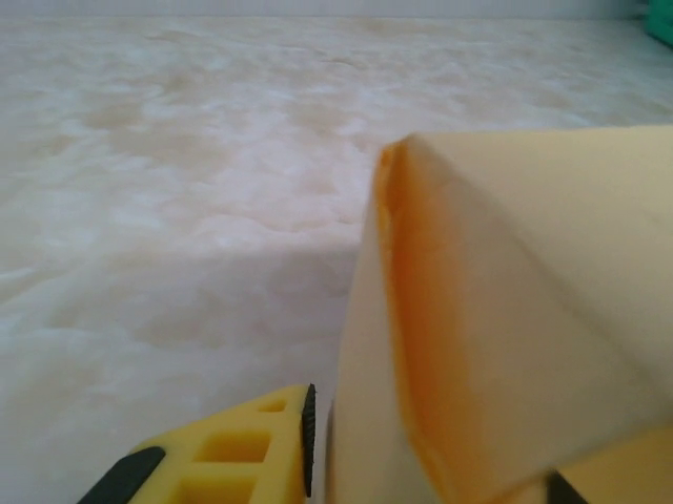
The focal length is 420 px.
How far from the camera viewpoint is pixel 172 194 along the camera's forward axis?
0.698ft

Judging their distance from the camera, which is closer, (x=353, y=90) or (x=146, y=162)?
(x=146, y=162)

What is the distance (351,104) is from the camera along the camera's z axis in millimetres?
288

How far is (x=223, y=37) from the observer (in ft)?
1.21

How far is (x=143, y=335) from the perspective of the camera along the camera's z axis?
6.09 inches

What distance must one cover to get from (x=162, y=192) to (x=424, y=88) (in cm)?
20.6

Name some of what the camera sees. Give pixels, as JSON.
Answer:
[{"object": "box", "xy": [505, 294]}]

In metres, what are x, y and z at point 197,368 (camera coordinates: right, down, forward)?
(-0.047, 0.040, 0.146)

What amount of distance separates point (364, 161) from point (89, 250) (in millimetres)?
149

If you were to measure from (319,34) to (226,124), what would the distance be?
17.9cm

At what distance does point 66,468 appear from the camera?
4.80 inches

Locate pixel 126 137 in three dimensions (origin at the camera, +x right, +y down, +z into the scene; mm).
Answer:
(-123, -72, 249)

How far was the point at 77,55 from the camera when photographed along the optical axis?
331 mm

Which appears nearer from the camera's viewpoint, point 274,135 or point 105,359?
point 105,359

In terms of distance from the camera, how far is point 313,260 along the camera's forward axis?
184 millimetres

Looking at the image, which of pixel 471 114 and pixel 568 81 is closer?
pixel 471 114

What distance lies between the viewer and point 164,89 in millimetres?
293

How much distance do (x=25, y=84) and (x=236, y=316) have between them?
0.27 m
